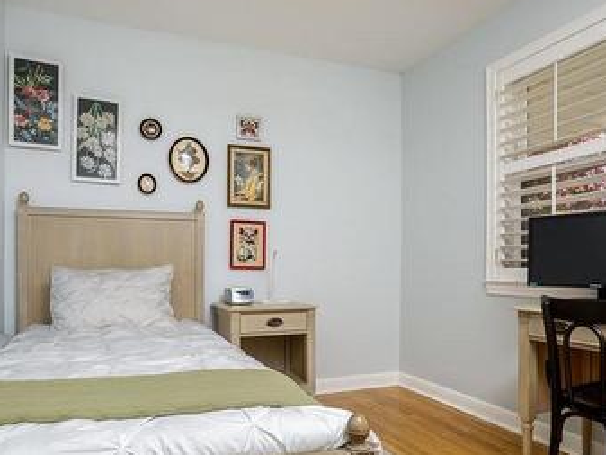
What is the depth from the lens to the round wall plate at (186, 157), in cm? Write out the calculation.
Edge pixels: (188, 135), (188, 184)
Actual span across the view ≈ 33.9 cm
Apparent span = 184 - 135 = 49 px
Focal length ≈ 450 px
Distance from the camera = focal length * actual span / apparent span = 450 * 33.9 / 49 = 311.3 cm
